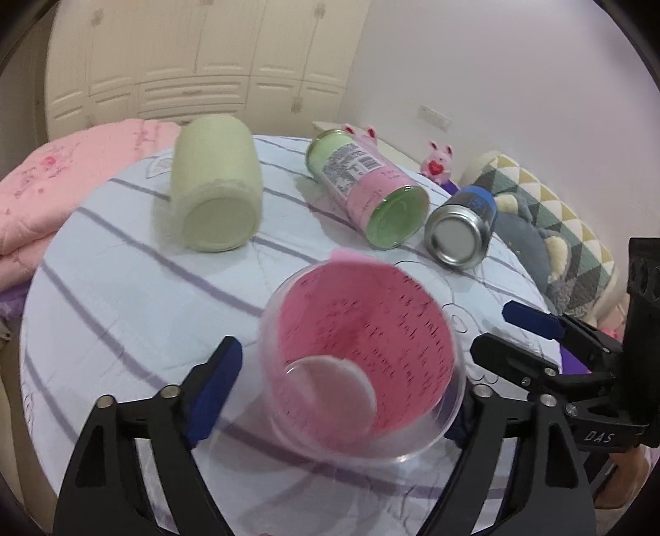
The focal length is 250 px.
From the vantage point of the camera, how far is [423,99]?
1143mm

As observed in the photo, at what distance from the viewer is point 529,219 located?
0.60 metres

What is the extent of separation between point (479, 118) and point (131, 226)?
1.36 metres

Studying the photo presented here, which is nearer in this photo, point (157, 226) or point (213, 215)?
point (213, 215)

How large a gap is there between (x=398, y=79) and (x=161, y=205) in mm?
1684

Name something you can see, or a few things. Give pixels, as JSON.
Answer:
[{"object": "pink blanket", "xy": [61, 181]}]

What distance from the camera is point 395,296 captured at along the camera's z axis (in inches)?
3.83

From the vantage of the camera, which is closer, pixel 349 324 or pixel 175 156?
pixel 349 324

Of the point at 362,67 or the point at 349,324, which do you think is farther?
the point at 362,67

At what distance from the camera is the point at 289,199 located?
0.780ft

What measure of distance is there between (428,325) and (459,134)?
134.3 centimetres

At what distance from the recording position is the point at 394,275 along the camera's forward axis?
0.09 m

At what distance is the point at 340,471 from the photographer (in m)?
0.09

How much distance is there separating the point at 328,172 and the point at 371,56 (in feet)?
6.19

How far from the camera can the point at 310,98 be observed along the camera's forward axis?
5.439 ft

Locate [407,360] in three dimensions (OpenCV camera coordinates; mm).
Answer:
(35, 37, 99)

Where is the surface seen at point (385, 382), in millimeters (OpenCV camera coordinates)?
(29, 53, 112)

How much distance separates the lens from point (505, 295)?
0.21m
